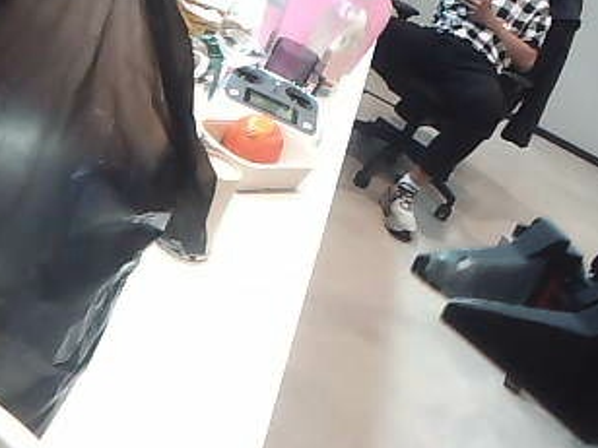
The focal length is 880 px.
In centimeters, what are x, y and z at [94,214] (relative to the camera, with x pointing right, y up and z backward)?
(-9.5, 0.4, -40.3)

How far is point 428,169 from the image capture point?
3.693 m

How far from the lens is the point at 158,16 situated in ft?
1.256

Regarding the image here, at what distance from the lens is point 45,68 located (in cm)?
37.4

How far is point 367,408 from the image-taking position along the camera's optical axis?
2.296 m

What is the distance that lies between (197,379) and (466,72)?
2.848 m

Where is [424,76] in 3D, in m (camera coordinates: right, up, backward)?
(0.493, 0.582, -3.471)

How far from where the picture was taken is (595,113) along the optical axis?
5.162 m

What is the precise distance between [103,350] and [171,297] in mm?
122

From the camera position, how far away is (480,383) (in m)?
2.689

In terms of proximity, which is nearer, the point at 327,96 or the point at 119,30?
the point at 119,30

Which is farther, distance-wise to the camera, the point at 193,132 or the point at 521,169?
the point at 521,169

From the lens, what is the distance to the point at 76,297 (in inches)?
16.86

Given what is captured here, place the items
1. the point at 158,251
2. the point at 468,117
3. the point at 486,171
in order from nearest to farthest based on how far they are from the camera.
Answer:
the point at 158,251 < the point at 468,117 < the point at 486,171

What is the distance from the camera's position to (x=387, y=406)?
2349 mm

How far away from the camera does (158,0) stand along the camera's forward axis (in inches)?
14.96

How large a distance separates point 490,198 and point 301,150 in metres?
3.088

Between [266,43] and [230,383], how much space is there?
0.791 metres

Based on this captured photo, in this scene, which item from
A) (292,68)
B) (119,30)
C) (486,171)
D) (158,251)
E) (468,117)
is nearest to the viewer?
(119,30)

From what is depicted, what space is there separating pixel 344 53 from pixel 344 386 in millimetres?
1082

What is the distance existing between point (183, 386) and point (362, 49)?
3.174ft

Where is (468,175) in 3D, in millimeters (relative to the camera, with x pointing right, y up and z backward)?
(827, 239, -4336)
